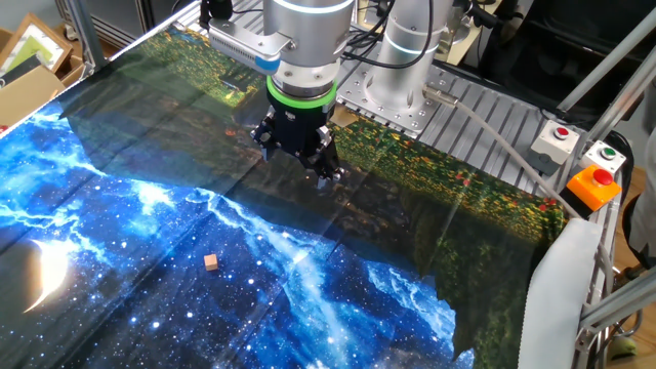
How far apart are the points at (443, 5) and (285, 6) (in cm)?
57.2
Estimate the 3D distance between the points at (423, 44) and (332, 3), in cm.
59.3
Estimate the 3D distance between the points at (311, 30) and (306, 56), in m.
0.033
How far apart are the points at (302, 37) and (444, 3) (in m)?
0.557
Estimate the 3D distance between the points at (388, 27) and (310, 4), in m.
0.618
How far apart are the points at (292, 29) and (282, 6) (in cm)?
2.4
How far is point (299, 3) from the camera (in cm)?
45.4
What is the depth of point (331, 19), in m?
0.478
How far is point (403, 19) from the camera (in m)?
0.972
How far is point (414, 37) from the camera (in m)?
0.988
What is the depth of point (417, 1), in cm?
93.1
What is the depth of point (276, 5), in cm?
47.2
